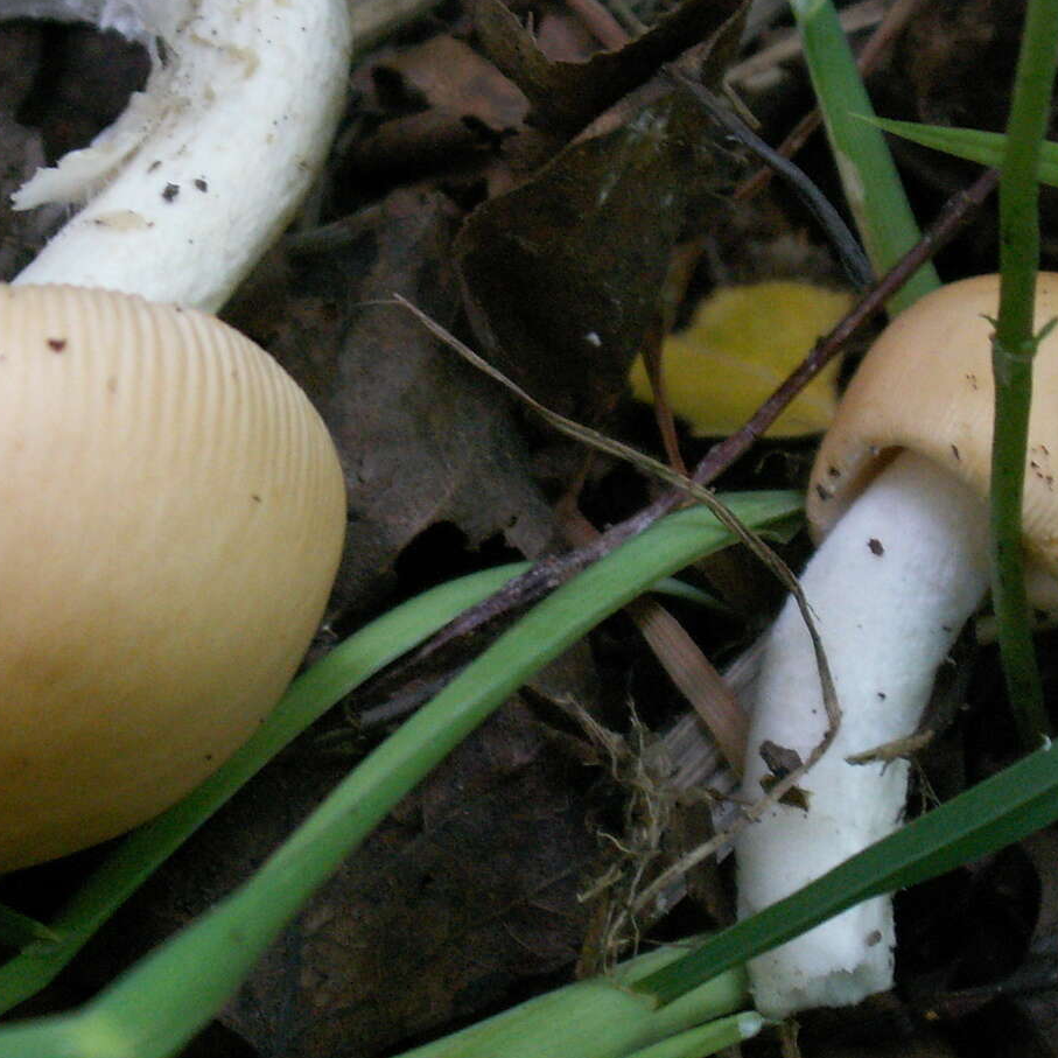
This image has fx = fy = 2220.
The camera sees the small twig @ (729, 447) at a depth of 175 mm.
